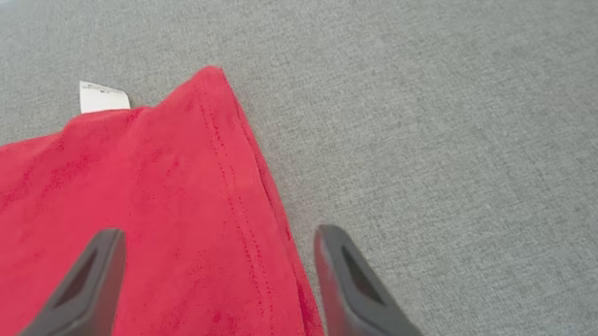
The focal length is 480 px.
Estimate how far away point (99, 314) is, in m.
0.090
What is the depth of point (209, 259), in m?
0.210
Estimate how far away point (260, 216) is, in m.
0.211
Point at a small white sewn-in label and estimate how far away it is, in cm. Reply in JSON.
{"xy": [99, 98], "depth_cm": 26.2}
